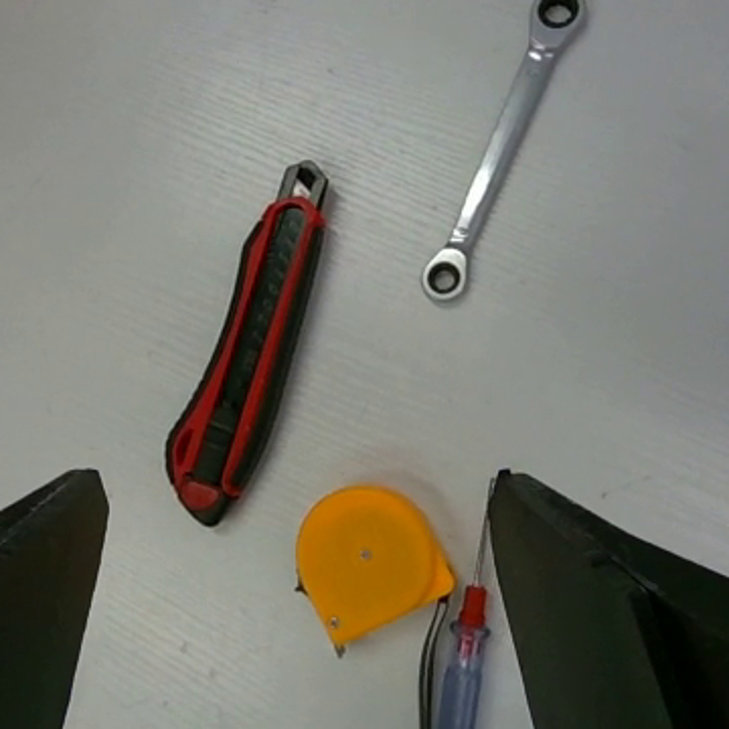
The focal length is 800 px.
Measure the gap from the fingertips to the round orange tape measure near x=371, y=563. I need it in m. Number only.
0.177
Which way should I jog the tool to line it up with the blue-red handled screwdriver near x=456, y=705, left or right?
right
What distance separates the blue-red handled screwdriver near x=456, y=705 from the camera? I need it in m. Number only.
0.312
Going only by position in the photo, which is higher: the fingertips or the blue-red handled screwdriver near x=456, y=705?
the fingertips
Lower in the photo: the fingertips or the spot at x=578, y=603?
the spot at x=578, y=603
